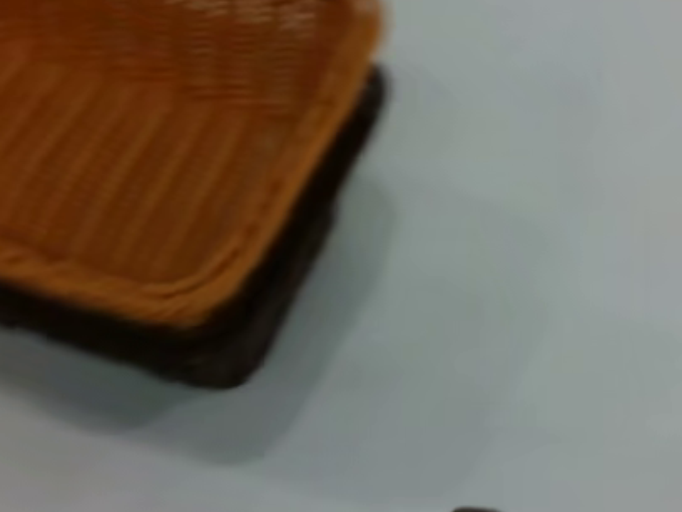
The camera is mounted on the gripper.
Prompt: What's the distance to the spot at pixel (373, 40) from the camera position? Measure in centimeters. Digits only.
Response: 47.3

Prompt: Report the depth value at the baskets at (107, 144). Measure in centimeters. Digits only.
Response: 57.4

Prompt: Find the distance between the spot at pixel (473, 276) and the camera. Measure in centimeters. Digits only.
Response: 56.6

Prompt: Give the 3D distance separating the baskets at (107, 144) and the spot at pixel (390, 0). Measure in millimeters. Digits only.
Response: 235

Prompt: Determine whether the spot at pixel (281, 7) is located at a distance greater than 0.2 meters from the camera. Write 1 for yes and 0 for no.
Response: 1

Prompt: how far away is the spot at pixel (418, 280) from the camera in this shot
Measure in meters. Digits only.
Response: 0.567

